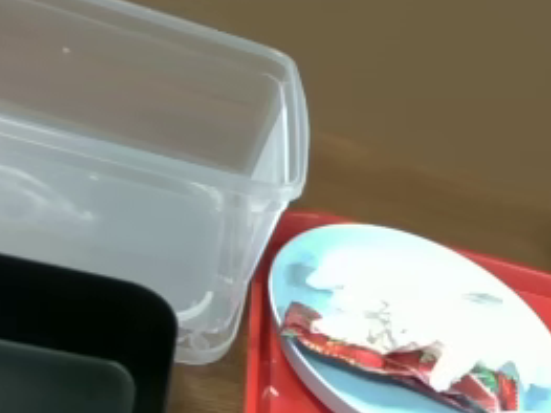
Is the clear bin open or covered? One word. Open
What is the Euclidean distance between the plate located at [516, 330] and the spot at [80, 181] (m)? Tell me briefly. Looks like 0.273 meters.
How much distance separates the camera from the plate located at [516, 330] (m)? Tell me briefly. About 0.413 meters.
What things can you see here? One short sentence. A clear plastic bin, a light blue plate with a crumpled wrapper and white paper-like bits, a red tray and a black object on a brown surface.
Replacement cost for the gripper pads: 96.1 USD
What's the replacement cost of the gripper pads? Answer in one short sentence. The gripper pads cost 96.1 USD to replace.
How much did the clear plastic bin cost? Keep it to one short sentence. I can't tell what the bin cost from a photo.
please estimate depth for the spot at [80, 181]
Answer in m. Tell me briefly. Somewhere near 0.300 meters.
